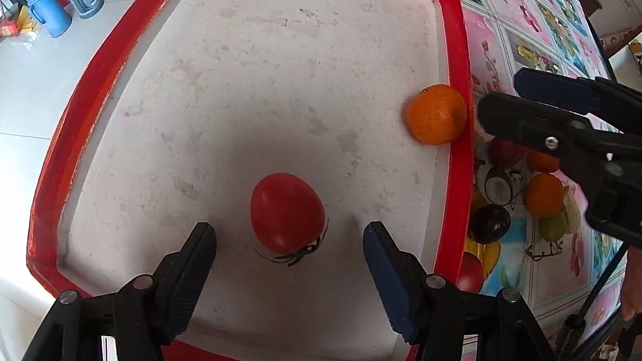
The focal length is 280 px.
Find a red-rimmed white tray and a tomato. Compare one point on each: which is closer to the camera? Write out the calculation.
Red-rimmed white tray: at (281, 46), depth ≈ 16.0 cm
Tomato: at (286, 209), depth ≈ 10.8 cm
Compare the depths: 10.8 < 16.0
Closer: tomato
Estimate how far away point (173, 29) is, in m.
0.154
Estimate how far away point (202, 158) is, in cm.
13.5
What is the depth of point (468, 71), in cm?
14.9
